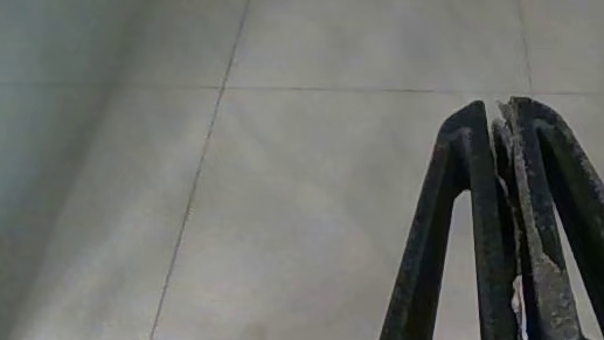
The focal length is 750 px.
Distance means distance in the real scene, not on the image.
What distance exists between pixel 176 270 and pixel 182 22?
602 mm

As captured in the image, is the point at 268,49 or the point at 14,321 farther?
the point at 268,49

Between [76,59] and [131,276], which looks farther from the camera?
[76,59]

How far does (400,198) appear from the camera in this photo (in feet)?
4.138

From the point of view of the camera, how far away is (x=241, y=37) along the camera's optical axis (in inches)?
61.90

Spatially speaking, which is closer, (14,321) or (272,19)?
(14,321)

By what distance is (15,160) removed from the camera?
1411 mm

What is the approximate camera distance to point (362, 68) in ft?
4.885

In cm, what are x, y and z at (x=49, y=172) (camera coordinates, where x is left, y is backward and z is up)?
(41.9, -138.3, -0.3)

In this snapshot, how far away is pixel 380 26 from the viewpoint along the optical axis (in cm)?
157.6

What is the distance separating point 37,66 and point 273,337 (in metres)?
0.779

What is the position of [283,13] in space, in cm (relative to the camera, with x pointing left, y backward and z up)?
(3.3, -161.6, 33.0)

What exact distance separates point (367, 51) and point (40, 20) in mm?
678

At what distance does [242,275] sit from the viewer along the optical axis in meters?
1.202

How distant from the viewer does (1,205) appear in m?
1.349

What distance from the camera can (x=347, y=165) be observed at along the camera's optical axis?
1.329 m

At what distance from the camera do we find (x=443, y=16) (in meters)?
1.586

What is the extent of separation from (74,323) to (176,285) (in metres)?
0.151

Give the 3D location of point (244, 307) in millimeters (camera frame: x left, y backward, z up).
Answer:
(79, -1165, -206)

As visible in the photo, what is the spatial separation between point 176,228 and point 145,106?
295 millimetres

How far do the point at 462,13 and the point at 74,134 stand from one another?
0.806 metres
